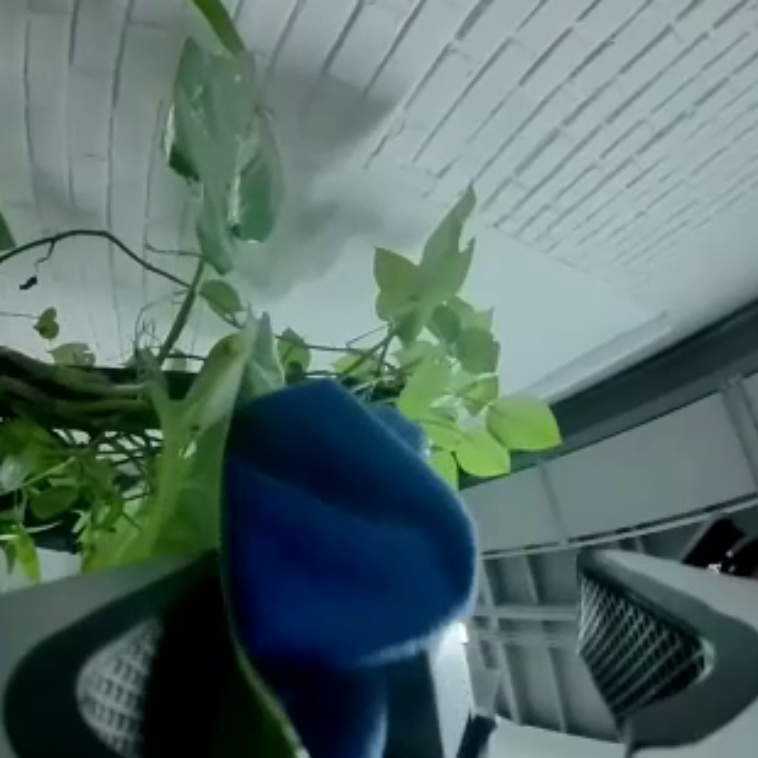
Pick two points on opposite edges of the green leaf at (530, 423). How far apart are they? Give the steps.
Physical span: about 14.1 cm
Edges: (486, 423), (555, 423)
Apparent span = 555 - 486 = 69 px
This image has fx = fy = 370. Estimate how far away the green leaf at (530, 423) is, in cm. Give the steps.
Depth = focal length * physical span / apparent span = 370 * 14.1 / 69 = 75.6 cm
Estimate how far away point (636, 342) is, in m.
1.596
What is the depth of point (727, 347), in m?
1.780
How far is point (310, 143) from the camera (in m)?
0.525
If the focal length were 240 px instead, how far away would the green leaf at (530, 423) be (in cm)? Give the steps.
Depth = focal length * physical span / apparent span = 240 * 14.1 / 69 = 49.0 cm
